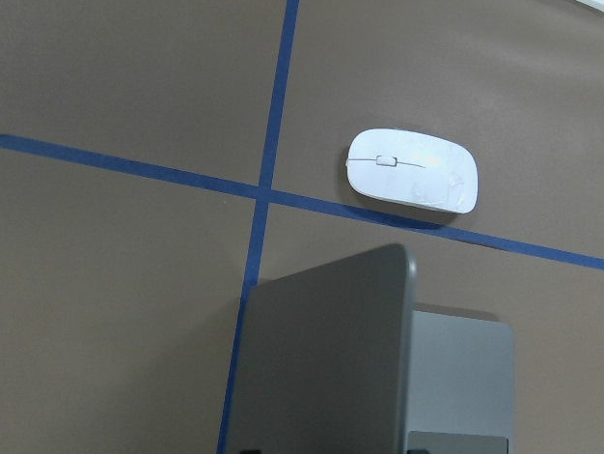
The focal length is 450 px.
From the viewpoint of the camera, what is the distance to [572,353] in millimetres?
372

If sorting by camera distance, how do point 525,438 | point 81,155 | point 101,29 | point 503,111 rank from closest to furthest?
point 81,155, point 101,29, point 525,438, point 503,111

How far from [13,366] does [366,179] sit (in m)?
0.26

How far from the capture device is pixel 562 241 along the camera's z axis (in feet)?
1.27

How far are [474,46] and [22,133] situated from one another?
14.54 inches

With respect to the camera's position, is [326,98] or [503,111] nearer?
[326,98]

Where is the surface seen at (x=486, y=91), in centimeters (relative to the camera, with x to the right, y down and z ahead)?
(16.4, -12.0, 39.8)

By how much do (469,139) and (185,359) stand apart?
28.7 centimetres

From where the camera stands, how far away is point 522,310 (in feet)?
1.20

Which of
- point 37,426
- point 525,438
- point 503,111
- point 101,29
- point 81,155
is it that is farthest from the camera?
point 503,111

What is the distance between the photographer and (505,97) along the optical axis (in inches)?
15.83

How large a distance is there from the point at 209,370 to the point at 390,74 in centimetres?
27.2

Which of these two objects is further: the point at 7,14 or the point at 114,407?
the point at 7,14

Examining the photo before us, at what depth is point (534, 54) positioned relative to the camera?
420 millimetres

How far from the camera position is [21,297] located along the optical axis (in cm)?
27.4

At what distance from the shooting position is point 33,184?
0.29 m

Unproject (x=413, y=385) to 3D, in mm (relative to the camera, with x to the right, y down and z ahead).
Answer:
(81, 115, 324)

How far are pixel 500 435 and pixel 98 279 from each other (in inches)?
12.20

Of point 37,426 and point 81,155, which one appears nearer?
point 37,426

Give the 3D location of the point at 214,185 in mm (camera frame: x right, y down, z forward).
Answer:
(-62, -29, 320)

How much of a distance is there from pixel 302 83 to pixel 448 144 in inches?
4.89

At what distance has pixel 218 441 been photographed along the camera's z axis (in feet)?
0.95

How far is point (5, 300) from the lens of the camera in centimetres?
27.2
